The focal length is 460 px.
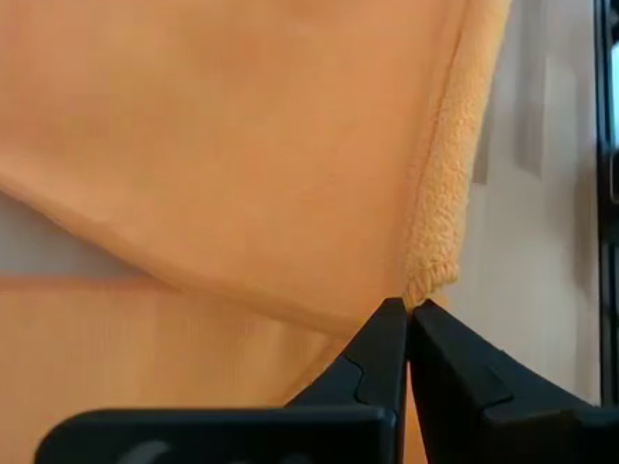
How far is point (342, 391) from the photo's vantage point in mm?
62

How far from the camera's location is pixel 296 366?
17.7 centimetres

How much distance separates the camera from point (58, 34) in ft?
0.592

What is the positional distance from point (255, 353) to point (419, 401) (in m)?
0.096

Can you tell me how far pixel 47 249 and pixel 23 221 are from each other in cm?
1.2

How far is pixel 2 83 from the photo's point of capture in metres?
0.170

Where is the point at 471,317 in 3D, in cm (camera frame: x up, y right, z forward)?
(-4.3, 8.1, 22.0)

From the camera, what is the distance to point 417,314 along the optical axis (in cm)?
9.2

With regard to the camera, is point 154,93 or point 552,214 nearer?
point 154,93

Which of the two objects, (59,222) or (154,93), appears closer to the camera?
(59,222)

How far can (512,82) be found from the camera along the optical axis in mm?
286

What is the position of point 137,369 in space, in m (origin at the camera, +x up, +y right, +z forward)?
(-0.045, -0.056, 0.157)

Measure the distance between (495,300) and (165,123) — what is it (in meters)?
0.178

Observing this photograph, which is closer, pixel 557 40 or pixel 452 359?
pixel 452 359

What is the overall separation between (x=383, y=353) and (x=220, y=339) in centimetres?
10.8

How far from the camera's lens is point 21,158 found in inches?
6.55

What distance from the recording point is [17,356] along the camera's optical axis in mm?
146

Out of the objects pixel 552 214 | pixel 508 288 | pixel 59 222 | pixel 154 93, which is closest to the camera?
pixel 59 222

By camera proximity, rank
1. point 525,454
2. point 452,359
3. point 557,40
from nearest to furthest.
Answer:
point 525,454
point 452,359
point 557,40

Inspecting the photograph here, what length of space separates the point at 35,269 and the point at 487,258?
0.653 ft

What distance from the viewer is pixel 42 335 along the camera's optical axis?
15.0cm

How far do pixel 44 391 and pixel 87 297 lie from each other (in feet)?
0.100

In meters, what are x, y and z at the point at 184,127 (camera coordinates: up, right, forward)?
(0.042, -0.049, 0.189)
